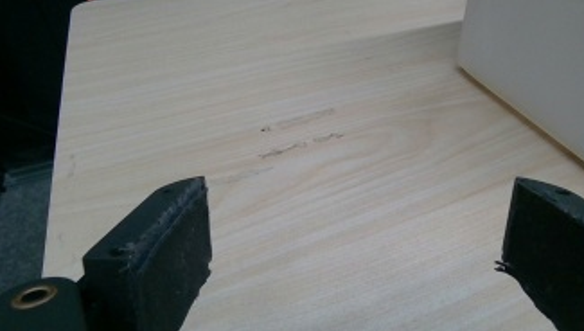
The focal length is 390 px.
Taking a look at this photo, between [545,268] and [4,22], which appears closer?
[545,268]

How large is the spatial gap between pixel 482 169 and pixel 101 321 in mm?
202

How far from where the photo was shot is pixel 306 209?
20.1cm

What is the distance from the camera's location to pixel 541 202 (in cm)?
8.2

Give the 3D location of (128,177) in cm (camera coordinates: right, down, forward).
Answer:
(-9.3, 0.7, 23.0)

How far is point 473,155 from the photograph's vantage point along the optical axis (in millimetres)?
220

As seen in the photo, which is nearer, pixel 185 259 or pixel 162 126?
pixel 185 259

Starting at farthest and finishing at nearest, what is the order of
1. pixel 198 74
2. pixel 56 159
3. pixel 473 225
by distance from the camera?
pixel 198 74 → pixel 56 159 → pixel 473 225

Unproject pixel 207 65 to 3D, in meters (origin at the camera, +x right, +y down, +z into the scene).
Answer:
(-0.068, -0.081, 0.324)

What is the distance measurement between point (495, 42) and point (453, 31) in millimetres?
103

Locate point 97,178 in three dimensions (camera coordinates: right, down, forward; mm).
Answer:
(-110, 8, 232)

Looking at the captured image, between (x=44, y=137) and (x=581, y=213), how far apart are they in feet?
4.572

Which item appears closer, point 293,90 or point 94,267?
point 94,267

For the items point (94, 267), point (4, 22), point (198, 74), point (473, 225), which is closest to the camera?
point (94, 267)

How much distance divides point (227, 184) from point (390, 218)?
9.1 centimetres

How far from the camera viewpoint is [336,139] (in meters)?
0.241

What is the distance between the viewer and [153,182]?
0.225 meters

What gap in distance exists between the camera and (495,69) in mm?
253

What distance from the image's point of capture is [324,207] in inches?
7.92

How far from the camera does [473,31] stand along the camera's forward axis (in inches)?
10.32

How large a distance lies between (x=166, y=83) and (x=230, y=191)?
13.5 centimetres

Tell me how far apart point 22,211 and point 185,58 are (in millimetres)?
1091

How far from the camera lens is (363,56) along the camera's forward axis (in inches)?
12.55
